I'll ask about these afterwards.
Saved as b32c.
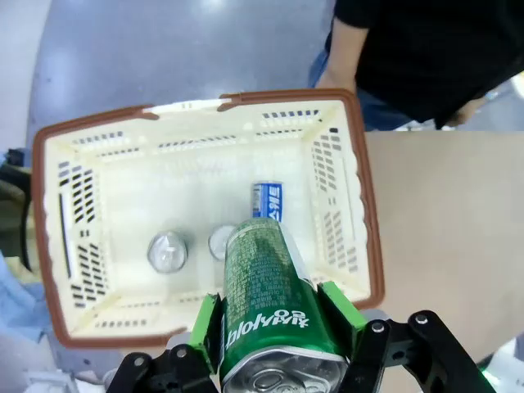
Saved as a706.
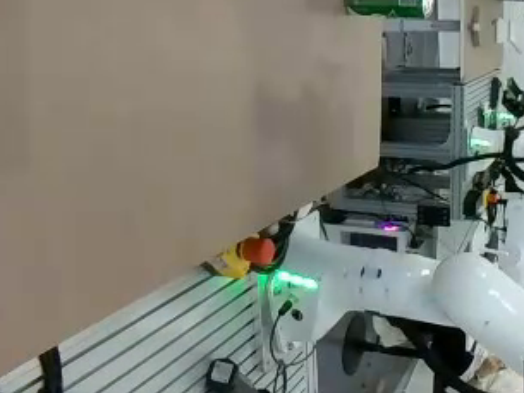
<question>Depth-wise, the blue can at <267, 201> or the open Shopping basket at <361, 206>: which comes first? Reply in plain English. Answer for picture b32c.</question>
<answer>Should be the open Shopping basket.</answer>
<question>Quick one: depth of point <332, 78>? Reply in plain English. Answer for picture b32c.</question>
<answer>Looks like 23.8 in.</answer>
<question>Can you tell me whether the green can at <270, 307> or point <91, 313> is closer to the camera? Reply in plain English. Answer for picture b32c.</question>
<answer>The green can at <270, 307> is the nearer one.</answer>
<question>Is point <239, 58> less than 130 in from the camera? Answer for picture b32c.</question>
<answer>yes</answer>
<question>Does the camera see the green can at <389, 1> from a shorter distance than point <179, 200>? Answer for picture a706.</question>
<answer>no</answer>
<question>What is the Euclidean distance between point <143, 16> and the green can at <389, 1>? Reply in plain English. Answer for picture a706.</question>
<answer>Around 19.5 in, point to point.</answer>
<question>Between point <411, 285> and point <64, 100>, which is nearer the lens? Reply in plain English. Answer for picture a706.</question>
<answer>The nearer one is point <64, 100>.</answer>
